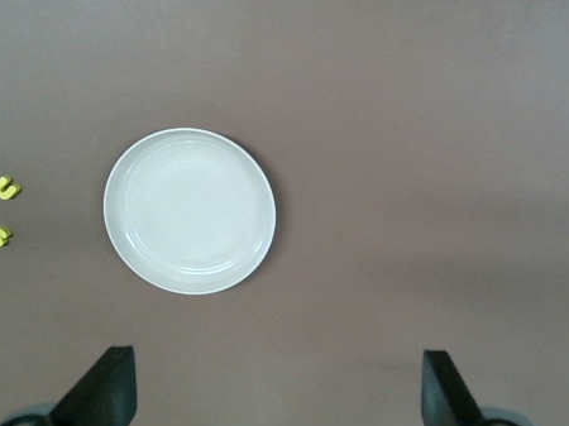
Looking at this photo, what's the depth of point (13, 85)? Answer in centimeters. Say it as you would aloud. fifty-seven centimetres
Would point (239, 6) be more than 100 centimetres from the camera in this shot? nope
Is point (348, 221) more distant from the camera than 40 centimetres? yep
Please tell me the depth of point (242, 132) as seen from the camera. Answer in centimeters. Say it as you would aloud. fifty-six centimetres
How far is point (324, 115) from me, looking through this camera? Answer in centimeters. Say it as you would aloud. fifty-five centimetres
